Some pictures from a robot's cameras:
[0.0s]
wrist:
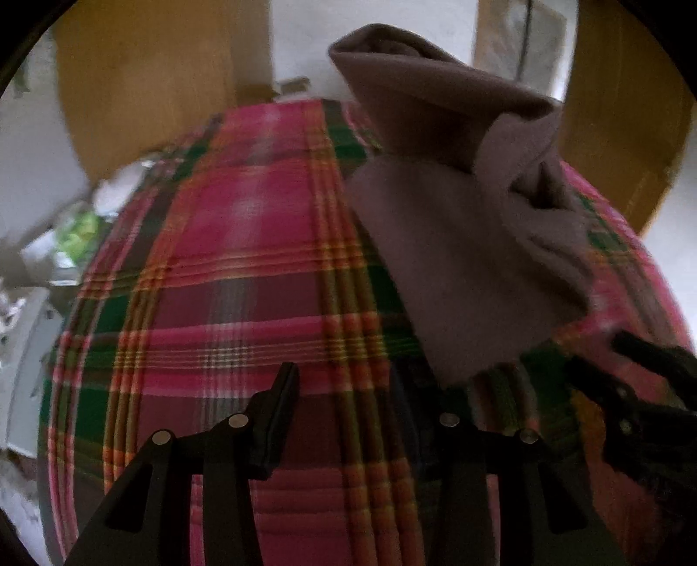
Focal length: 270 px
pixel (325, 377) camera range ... 12.4 cm.
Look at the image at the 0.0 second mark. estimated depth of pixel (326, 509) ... 8.7 cm.
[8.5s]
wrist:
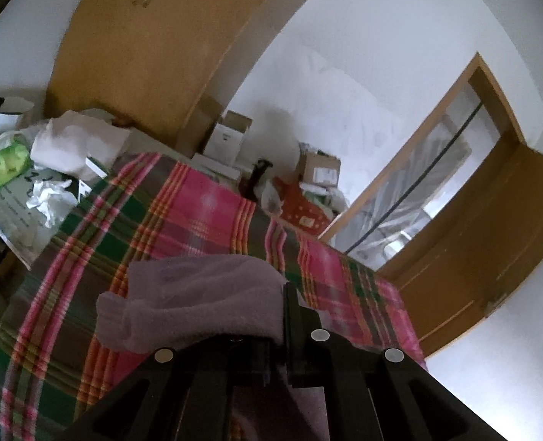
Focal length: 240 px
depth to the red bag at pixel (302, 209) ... 118.3 cm.
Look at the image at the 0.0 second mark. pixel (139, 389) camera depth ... 11.2 cm.
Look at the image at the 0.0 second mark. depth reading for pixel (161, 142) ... 65.8 cm.
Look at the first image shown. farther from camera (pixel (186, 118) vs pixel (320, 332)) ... Pixel (186, 118).
